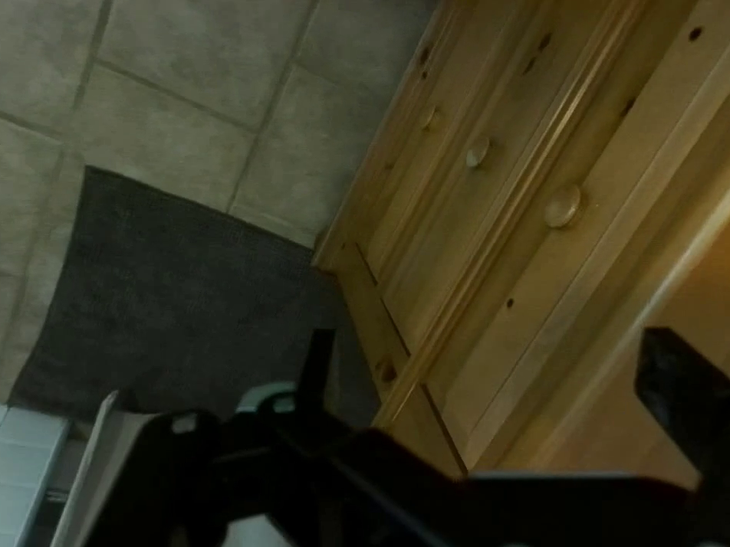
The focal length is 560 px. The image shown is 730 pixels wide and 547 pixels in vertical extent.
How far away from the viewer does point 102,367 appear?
4.292ft

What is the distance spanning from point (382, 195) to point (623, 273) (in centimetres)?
62.8

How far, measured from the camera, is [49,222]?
1.16 m

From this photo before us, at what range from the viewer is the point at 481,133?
0.72m

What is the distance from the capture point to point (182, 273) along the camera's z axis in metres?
1.25

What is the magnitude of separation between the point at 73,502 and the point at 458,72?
1.02 m

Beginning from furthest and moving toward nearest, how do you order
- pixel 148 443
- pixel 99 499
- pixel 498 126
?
1. pixel 99 499
2. pixel 498 126
3. pixel 148 443

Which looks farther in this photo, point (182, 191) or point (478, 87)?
point (182, 191)

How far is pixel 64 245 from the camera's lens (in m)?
1.19

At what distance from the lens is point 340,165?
1.22 m

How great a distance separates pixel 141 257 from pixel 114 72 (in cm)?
37.4

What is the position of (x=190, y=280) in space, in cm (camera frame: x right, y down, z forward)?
(-38.7, 1.6, 126.7)

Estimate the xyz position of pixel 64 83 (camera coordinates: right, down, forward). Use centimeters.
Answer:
(-55.2, -35.0, 105.6)

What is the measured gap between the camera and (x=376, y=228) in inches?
38.28

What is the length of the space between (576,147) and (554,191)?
4.7 cm

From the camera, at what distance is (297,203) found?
1.25 meters

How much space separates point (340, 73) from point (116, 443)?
0.92 meters

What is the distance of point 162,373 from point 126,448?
185 mm

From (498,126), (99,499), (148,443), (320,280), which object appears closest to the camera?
(148,443)

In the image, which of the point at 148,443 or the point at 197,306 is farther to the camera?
the point at 197,306

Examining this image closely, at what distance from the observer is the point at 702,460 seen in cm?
12.4

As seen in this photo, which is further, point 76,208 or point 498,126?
point 76,208

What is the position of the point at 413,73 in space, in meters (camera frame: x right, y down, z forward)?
(0.088, -0.362, 1.015)
